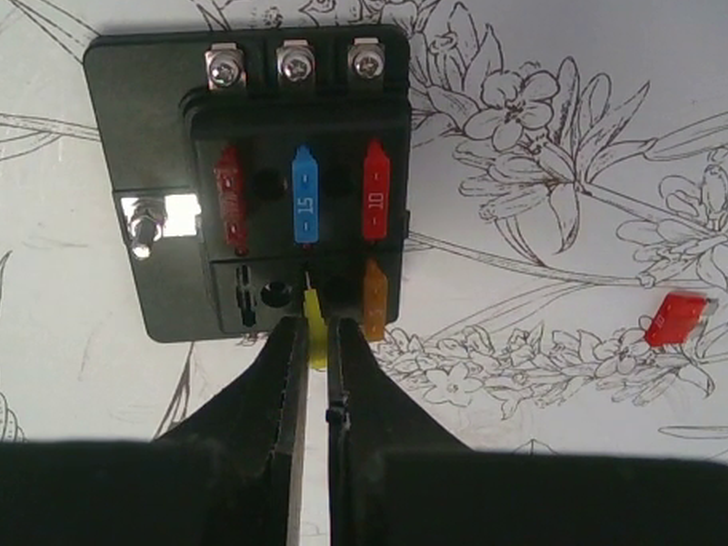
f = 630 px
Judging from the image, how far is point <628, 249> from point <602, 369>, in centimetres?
5.0 cm.
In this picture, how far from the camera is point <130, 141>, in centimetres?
14.0 cm.
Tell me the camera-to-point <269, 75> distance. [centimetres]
13.3 cm.
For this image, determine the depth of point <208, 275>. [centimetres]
15.2 cm.
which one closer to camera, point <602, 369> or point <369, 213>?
Point <369, 213>.
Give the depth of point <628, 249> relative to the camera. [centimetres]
18.7 cm.
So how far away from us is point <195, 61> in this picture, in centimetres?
13.2 cm.
